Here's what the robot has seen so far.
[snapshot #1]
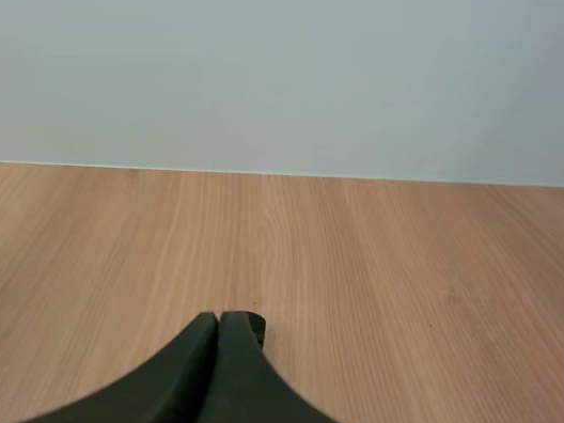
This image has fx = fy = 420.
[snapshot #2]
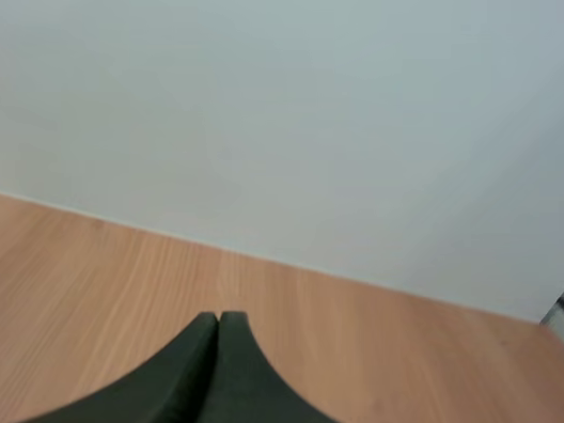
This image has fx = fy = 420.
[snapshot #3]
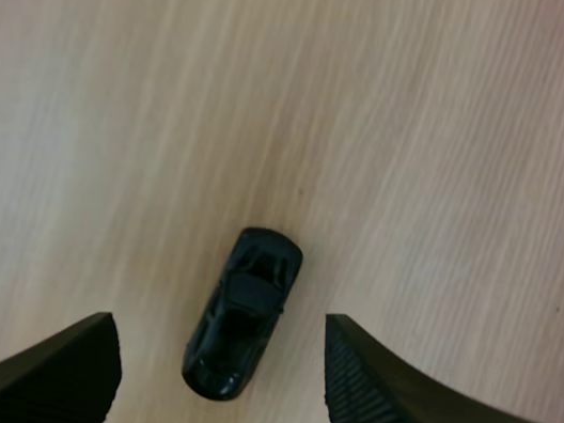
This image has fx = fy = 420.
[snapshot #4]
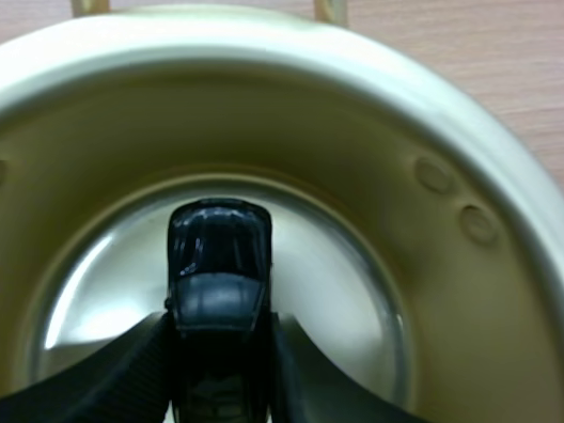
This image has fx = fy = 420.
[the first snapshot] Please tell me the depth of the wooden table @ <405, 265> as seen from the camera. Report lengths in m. Around 0.336 metres.
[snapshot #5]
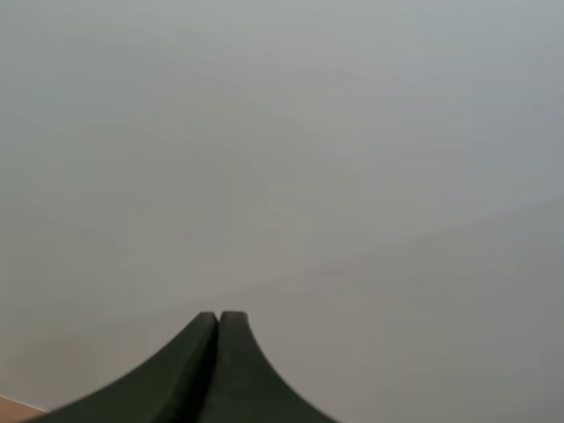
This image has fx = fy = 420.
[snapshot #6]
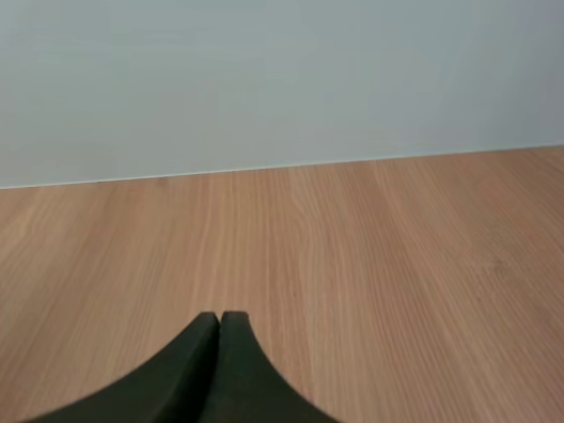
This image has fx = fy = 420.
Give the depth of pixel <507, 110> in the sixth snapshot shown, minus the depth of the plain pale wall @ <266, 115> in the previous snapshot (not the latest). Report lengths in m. 0.087 metres.
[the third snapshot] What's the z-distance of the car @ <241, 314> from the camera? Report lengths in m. Around 0.159 metres.
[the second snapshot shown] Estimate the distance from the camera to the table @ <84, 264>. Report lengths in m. Around 0.362 metres.
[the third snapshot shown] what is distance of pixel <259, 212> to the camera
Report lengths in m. Around 0.173 metres.
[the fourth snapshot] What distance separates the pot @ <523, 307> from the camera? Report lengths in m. Around 0.087 metres.
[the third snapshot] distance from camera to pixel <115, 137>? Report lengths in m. Around 0.167 metres.
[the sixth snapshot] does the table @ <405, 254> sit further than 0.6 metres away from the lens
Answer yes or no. No.
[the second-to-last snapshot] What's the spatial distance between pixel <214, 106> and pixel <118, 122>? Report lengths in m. Around 0.086 metres.
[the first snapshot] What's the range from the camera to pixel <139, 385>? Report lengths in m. Around 0.069 metres.
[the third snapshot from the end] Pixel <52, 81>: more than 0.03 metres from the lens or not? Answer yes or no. Yes.
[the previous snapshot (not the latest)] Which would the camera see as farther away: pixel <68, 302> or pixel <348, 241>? Pixel <68, 302>.
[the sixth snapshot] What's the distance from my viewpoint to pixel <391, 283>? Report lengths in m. Around 0.295 metres.
